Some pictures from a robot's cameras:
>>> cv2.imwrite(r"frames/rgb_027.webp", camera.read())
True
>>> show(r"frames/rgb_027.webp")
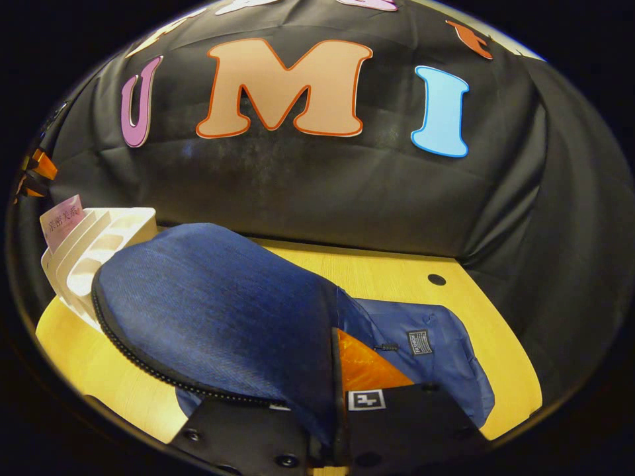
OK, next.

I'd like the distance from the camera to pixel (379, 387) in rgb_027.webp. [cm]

7.2 centimeters

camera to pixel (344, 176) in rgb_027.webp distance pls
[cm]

42.8 centimeters

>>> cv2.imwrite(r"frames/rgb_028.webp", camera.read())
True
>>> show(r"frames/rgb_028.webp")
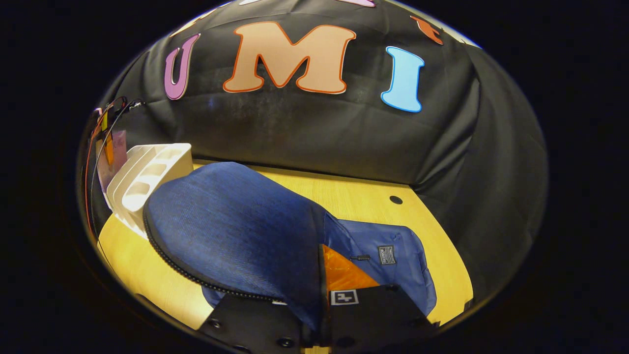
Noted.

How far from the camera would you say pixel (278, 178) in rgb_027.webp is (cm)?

42.9 centimeters

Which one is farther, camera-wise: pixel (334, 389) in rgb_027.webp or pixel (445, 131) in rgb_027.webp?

pixel (445, 131) in rgb_027.webp

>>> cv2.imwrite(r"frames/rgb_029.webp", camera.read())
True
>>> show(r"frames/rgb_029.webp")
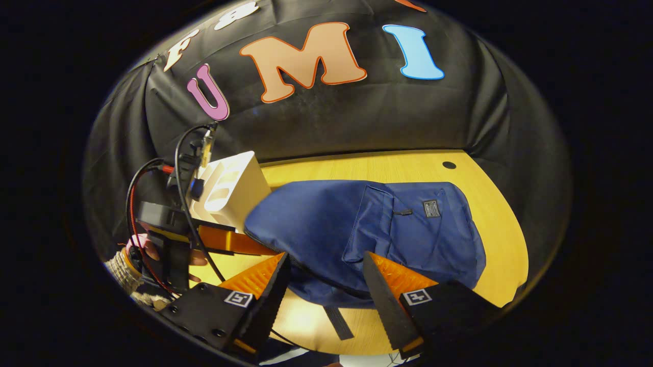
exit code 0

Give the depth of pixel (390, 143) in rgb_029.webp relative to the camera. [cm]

52.7 centimeters

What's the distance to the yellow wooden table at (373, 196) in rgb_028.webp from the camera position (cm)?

48.1 centimeters

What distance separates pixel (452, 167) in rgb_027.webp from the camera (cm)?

41.1 centimeters

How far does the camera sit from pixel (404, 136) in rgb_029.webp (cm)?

49.4 centimeters

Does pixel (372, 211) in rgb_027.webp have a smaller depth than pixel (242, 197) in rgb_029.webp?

nope

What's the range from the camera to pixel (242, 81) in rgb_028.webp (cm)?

30.6 centimeters

